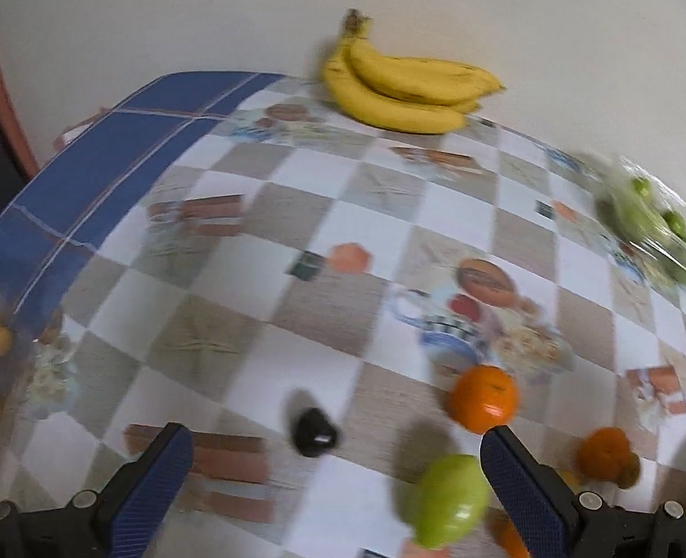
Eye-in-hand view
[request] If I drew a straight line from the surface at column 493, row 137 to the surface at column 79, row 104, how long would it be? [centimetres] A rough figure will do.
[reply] approx 91 cm
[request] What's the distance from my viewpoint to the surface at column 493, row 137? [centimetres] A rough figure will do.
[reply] The camera is 38 cm from the surface at column 493, row 137.
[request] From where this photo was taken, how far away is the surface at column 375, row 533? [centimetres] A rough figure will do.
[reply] Close to 15 cm.
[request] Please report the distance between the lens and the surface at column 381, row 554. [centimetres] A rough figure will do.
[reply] 14 cm from the camera.
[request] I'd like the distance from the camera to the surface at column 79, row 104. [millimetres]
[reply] It's 603 mm away.
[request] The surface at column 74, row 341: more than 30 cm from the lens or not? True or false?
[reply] false
